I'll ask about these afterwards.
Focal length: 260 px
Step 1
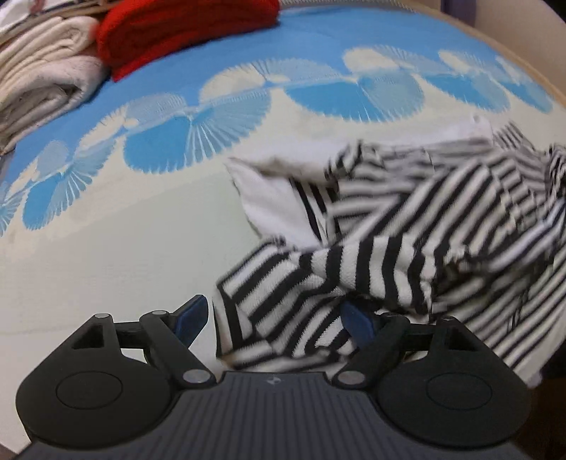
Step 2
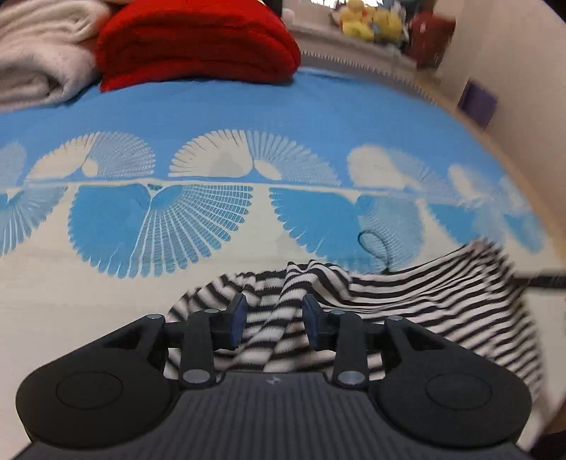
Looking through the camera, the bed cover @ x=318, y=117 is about 58.4 centimeters away.
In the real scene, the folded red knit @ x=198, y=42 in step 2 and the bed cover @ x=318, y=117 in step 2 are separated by 36.4 centimeters, point to point.
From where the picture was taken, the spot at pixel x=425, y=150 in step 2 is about 61.7 centimeters away.
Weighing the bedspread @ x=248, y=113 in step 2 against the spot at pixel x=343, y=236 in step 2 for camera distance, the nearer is the spot at pixel x=343, y=236 in step 2.
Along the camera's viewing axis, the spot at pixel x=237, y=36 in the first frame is 62.5 centimeters out.
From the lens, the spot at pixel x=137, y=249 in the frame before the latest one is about 26.7 centimeters away.
